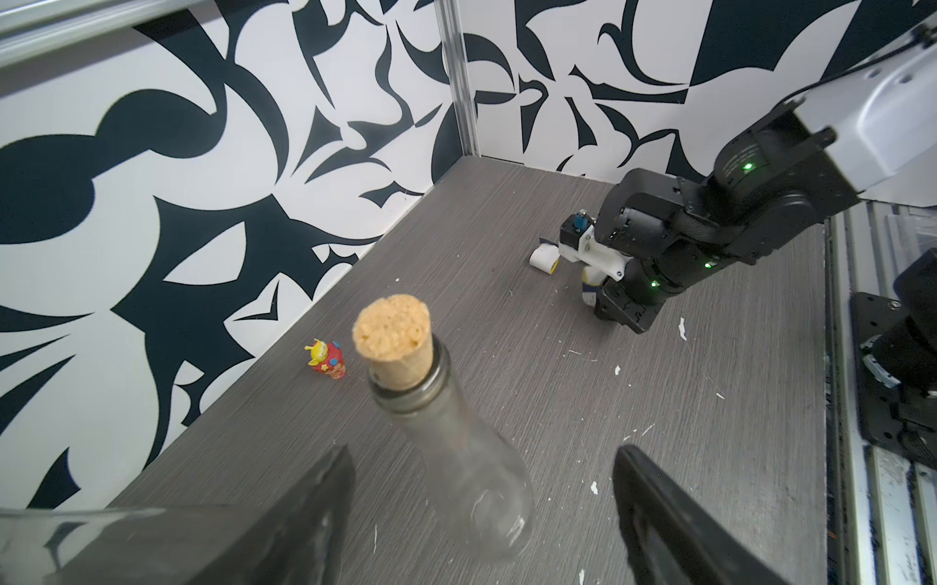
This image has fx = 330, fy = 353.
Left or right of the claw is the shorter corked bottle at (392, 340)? left
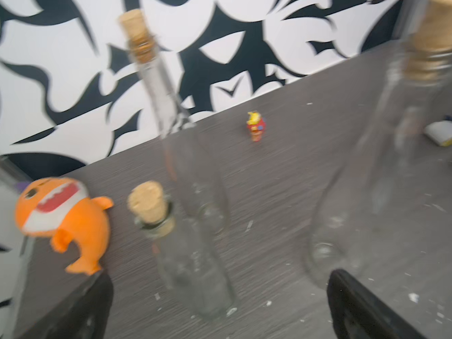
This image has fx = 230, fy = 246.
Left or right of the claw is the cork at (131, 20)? left
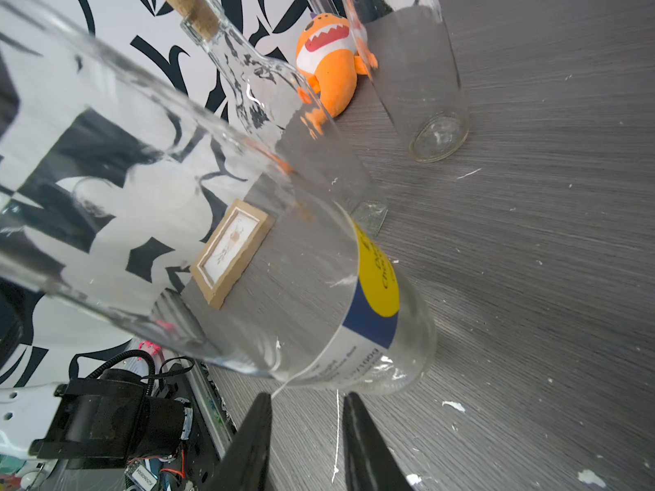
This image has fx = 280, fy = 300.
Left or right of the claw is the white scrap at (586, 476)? right
